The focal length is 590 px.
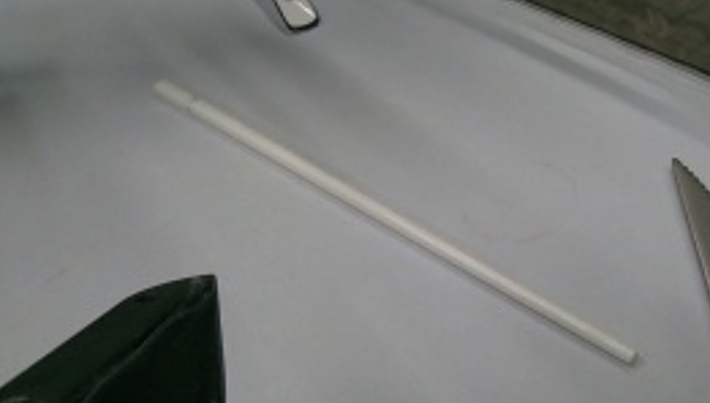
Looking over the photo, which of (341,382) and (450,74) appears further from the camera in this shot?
(450,74)

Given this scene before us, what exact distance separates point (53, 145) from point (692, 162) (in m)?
0.281

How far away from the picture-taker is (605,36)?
250 mm

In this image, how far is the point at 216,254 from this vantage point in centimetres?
22.2

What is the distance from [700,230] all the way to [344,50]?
189 millimetres

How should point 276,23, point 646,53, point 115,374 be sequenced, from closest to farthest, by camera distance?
1. point 115,374
2. point 646,53
3. point 276,23

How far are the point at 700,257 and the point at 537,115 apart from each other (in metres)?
0.087

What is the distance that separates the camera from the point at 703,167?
186mm

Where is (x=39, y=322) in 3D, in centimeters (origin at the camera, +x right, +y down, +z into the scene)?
(-11.0, 4.3, 22.3)

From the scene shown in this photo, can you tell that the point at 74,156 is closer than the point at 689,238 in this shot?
No

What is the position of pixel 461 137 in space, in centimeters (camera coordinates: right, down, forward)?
(4.2, -2.5, 23.0)

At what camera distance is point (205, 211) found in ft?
0.790

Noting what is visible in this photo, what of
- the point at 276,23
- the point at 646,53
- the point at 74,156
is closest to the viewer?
the point at 646,53

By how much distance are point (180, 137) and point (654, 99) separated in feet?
0.664

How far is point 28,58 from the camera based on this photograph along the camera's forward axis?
15.00 inches

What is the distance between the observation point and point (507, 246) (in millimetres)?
187

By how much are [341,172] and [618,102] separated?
111 millimetres

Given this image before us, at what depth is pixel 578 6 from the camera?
10.13 inches

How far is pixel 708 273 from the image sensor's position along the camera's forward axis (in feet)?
0.516

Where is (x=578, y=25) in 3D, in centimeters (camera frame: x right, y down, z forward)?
(10.1, -7.9, 26.1)

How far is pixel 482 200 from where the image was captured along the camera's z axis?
204 mm

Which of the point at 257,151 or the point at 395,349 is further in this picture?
the point at 257,151

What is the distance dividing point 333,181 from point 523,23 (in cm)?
12.4
